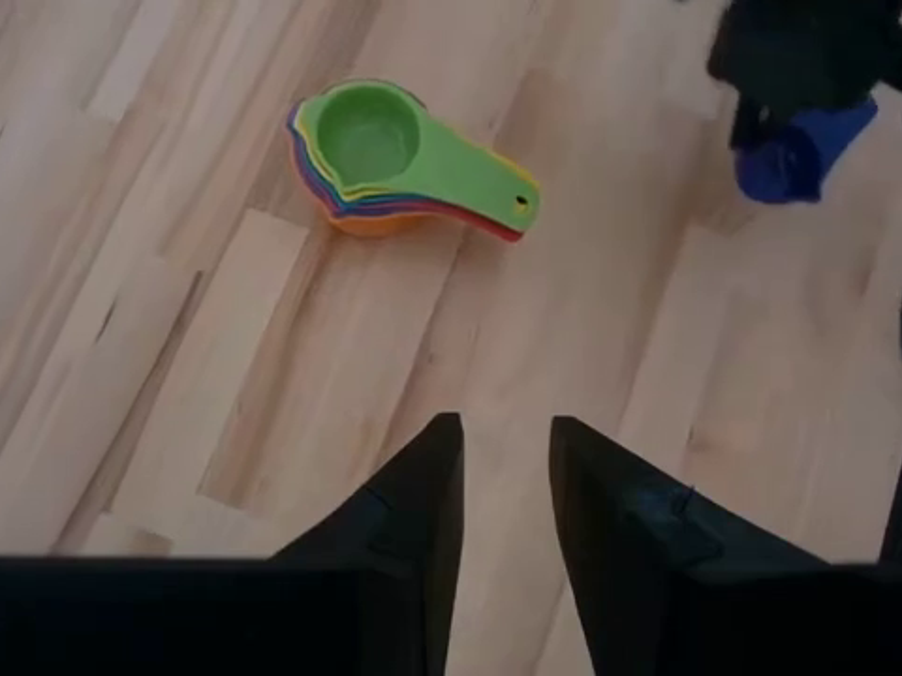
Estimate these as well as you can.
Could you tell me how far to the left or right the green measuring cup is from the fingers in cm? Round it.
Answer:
Left 5 centimeters
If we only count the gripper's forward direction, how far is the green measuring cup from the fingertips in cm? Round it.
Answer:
27 centimeters
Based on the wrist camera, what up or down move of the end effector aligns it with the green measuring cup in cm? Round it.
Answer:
Up 4 centimeters
